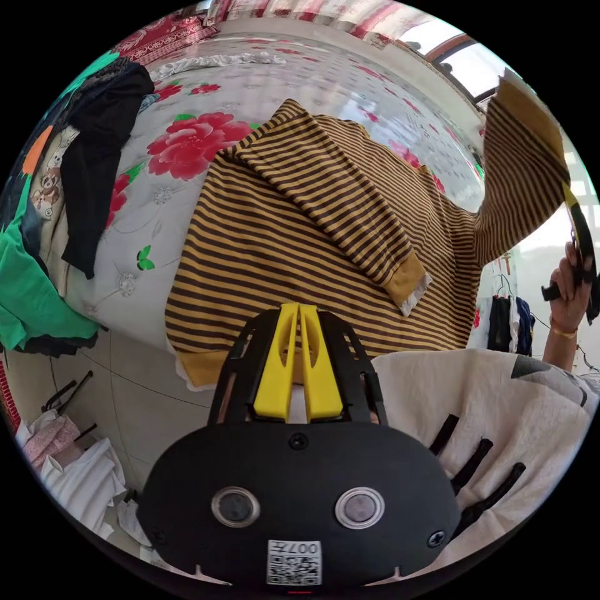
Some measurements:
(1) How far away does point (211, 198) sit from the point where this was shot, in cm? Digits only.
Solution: 19.2
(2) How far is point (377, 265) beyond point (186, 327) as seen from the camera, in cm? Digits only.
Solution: 8.3
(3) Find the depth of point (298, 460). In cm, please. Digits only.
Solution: 4.0
